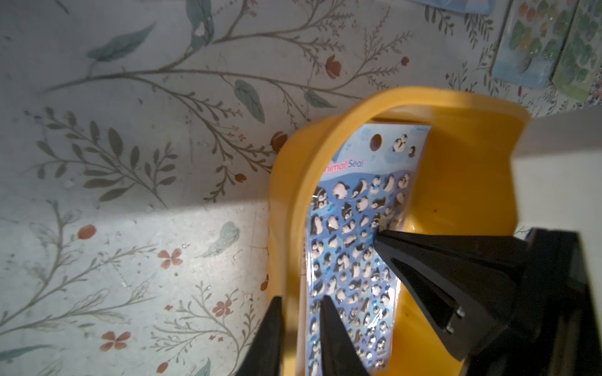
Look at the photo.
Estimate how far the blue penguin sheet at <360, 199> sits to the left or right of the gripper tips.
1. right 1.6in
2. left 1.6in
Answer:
1.
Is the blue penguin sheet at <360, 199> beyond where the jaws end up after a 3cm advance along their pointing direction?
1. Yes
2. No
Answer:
1.
